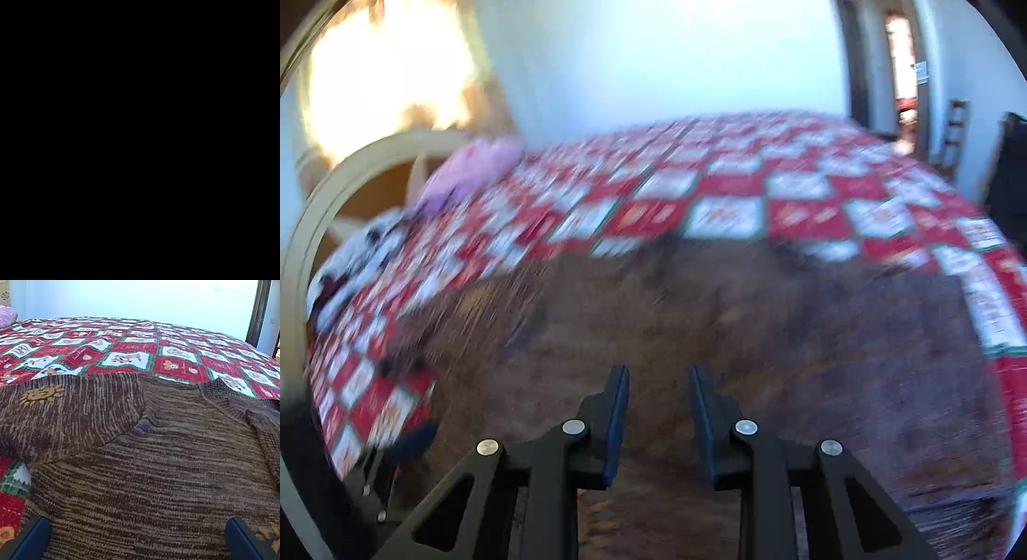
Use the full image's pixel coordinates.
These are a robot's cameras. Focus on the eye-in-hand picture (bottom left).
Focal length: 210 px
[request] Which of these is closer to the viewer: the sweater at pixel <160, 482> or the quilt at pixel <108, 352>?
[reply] the sweater
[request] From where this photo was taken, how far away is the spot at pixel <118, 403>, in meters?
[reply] 0.205 m
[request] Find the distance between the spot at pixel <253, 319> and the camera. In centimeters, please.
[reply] 185.3 cm
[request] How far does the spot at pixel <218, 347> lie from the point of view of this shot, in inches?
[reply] 25.6 in
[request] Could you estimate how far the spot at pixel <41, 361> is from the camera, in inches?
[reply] 13.8 in
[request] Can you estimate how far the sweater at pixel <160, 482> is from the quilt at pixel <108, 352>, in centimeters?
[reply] 32.0 cm
